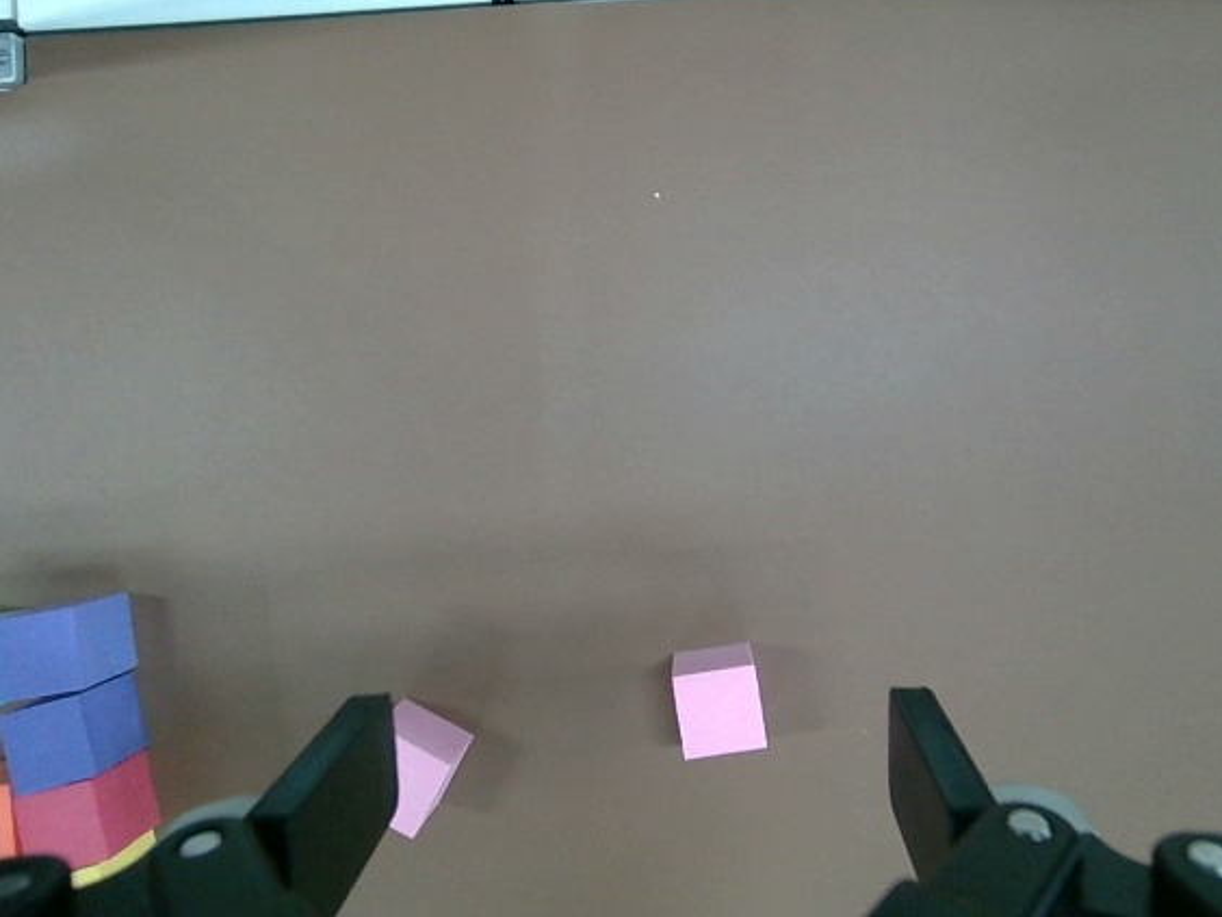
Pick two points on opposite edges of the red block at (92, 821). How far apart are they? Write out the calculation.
True size ≈ 6.0 cm
Edges: (78, 782), (107, 860)
Size in the image = sqrt((107 - 78)^2 + (860 - 782)^2) = 83 px
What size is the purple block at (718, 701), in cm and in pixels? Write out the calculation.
True size ≈ 7.3 cm
Edges: (710, 650), (726, 753)
Size in the image = sqrt((726 - 710)^2 + (753 - 650)^2) = 104 px
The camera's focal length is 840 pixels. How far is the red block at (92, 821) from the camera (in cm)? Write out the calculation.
Distance from the camera = focal length * true size / size in the image = 840 * 6.0 / 83 = 60.7 cm
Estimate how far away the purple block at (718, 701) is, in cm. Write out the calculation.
Distance from the camera = focal length * true size / size in the image = 840 * 7.3 / 104 = 59.0 cm
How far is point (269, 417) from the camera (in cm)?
66.7
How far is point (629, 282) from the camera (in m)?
0.67
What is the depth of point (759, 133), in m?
0.67
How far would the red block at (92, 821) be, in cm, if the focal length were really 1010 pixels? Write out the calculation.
Distance from the camera = focal length * true size / size in the image = 1010 * 6.0 / 83 = 73.0 cm
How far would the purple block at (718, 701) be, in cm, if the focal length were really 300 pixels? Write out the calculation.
Distance from the camera = focal length * true size / size in the image = 300 * 7.3 / 104 = 21.1 cm
